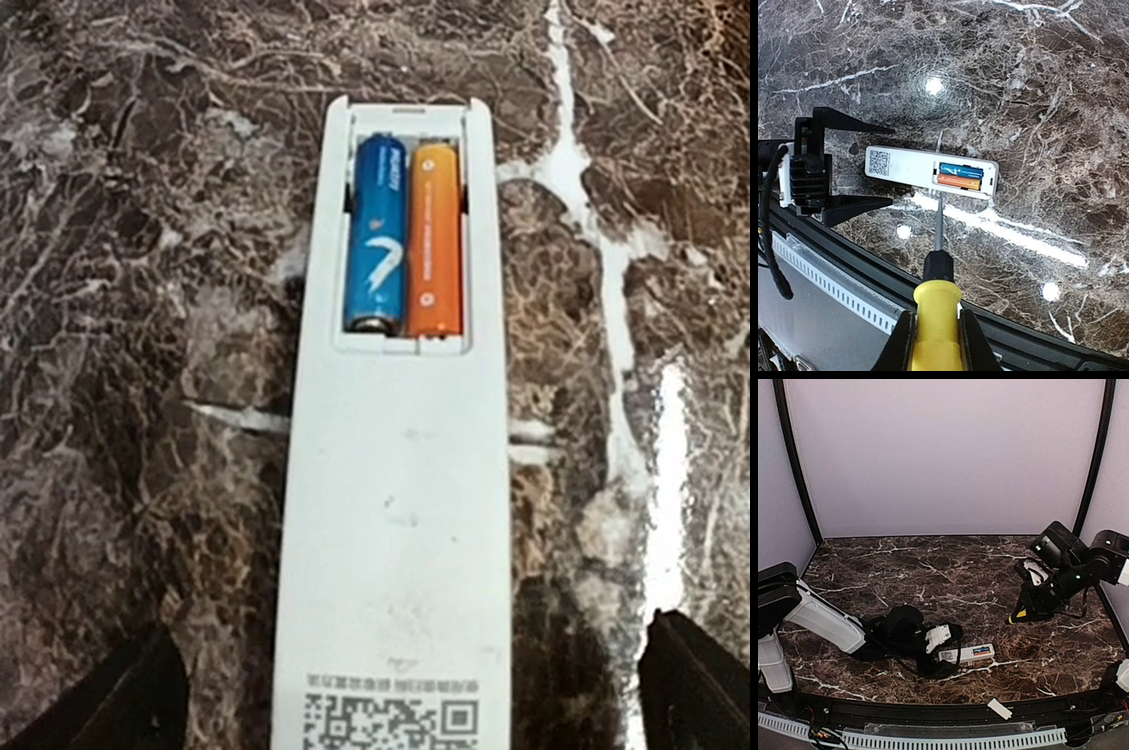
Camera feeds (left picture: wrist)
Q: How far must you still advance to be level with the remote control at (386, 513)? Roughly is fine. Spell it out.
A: fifteen millimetres
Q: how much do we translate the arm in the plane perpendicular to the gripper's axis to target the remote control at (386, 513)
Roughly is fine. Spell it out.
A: four millimetres to the left, then sixteen millimetres up
